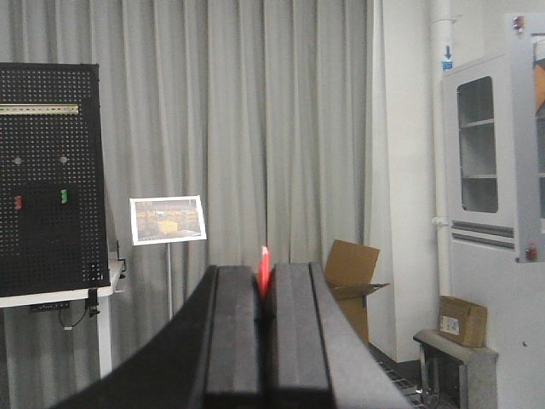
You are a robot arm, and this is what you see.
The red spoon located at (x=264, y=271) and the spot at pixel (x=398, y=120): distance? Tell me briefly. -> Approximately 8.3 ft.
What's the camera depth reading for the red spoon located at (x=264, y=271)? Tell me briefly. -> Estimated at 0.3 ft.
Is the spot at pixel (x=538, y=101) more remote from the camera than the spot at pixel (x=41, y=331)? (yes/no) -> no
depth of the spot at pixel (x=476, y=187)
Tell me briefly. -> Depth: 6.9 ft.
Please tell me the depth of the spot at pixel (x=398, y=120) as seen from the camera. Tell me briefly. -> Roughly 8.1 ft from the viewpoint.
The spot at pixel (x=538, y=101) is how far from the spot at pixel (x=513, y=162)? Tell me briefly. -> Best guess: 0.7 ft.
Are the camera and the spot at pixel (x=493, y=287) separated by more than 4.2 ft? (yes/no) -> yes
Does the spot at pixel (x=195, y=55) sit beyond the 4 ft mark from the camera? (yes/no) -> yes
